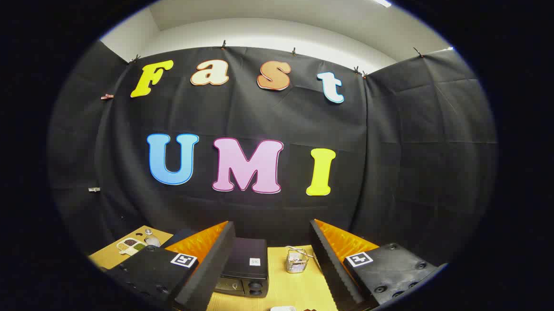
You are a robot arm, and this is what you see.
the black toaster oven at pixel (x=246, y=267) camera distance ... 0.30 m
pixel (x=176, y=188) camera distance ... 0.68 m
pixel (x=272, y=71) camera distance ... 0.87 m
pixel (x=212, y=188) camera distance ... 0.72 m
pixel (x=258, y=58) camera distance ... 0.85 m
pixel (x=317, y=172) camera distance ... 0.83 m
